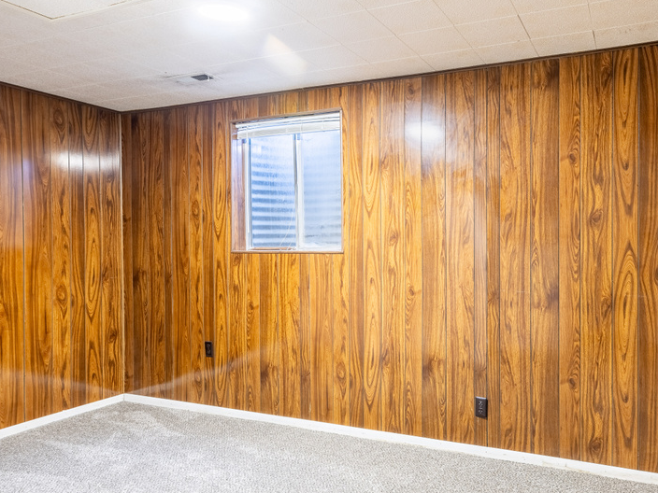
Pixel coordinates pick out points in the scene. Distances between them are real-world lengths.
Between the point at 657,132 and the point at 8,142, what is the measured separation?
3772 mm

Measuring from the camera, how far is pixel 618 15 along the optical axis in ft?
7.84

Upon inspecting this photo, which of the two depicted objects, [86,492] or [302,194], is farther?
[302,194]

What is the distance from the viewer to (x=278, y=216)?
391cm

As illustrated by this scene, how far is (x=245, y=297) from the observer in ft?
12.9

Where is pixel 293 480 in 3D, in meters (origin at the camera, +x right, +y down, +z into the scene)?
(-0.17, 1.18, 2.87)

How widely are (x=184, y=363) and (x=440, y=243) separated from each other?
213cm

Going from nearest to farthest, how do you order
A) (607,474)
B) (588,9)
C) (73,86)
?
(588,9)
(607,474)
(73,86)

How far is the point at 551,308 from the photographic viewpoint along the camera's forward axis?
9.68 feet

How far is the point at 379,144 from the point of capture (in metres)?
3.46

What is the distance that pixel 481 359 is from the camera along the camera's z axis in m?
3.14

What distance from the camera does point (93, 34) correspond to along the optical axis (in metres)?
2.76

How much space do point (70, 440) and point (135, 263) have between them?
1.37 meters

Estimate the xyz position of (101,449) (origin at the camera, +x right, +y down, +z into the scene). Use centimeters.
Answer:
(-131, 118, 340)

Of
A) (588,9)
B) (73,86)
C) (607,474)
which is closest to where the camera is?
(588,9)

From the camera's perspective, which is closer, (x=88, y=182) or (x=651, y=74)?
(x=651, y=74)

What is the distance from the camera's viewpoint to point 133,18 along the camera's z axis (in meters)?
2.54

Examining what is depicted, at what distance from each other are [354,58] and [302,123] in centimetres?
80

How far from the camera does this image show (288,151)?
3870mm

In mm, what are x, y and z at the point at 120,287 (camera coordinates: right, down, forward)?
(-1593, 314, 4493)

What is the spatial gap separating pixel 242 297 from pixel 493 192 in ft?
6.06

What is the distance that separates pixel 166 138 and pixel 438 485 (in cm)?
303

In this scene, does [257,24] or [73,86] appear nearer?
[257,24]
